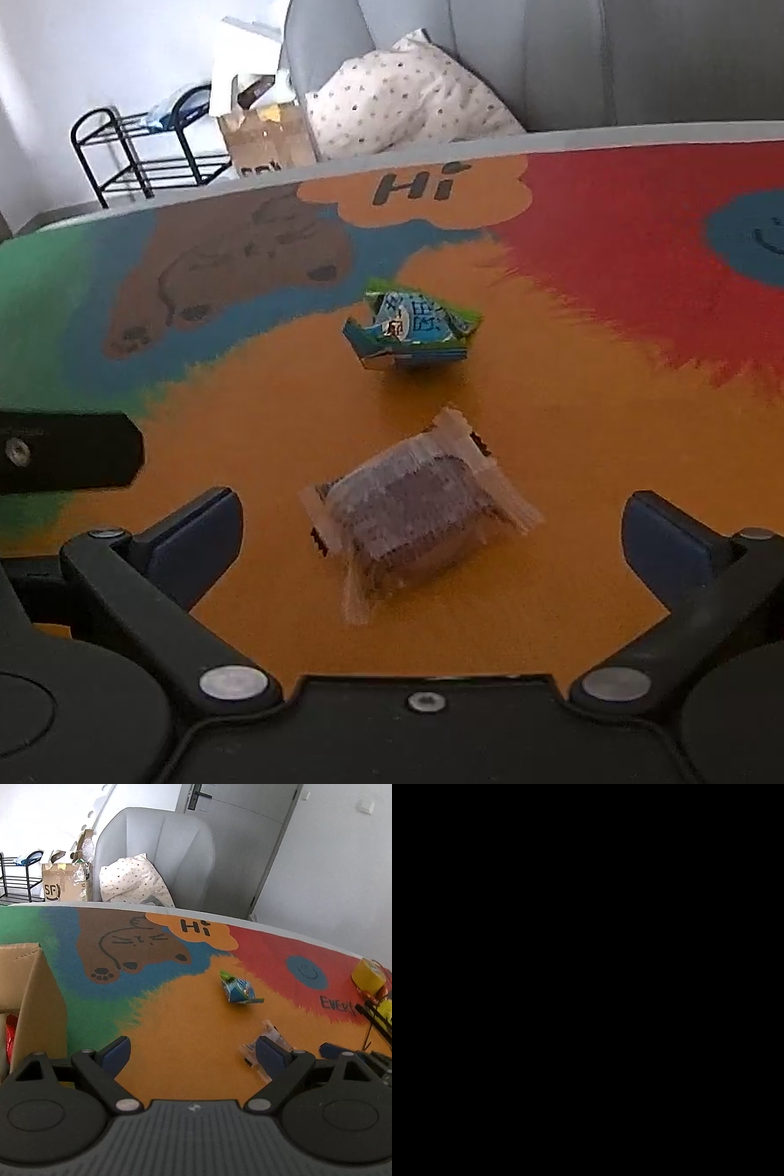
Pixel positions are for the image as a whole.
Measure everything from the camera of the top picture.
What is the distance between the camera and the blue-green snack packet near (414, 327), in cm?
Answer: 23.8 centimetres
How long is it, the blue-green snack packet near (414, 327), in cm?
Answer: 5.3 centimetres
